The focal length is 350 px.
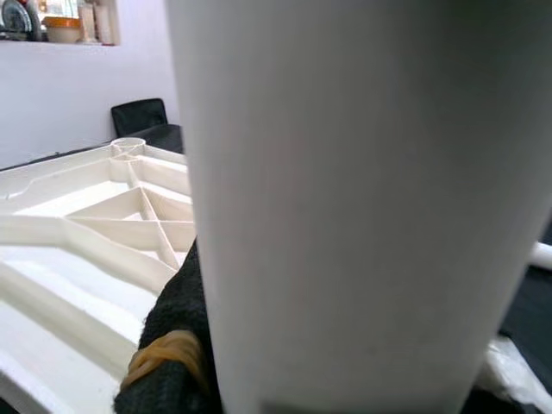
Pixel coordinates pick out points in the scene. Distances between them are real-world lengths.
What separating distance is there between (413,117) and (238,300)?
43mm

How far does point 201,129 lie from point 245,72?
0.49 inches

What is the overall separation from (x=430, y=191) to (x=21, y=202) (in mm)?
444

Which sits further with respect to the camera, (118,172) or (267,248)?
(118,172)

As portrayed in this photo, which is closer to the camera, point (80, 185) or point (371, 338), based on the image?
point (371, 338)

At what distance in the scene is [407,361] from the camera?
0.065 m

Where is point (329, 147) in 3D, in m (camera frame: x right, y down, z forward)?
(0.008, -0.008, 0.050)

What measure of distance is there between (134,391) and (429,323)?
55 millimetres

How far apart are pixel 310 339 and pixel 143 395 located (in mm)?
33

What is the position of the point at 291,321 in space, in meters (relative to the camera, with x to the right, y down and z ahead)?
(0.003, 0.021, 0.063)

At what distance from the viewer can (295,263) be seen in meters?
0.058

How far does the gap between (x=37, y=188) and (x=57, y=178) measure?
24mm

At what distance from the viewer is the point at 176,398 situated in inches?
2.56

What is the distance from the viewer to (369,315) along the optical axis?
0.197 ft

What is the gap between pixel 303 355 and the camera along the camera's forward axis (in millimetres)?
66

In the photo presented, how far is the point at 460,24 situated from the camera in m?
0.045

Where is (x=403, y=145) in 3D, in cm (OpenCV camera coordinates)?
(1.8, -0.8, 4.9)

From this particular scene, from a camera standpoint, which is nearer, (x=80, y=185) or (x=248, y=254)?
(x=248, y=254)

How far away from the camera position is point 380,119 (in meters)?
0.049

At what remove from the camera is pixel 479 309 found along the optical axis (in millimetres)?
62

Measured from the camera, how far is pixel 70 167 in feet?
1.393
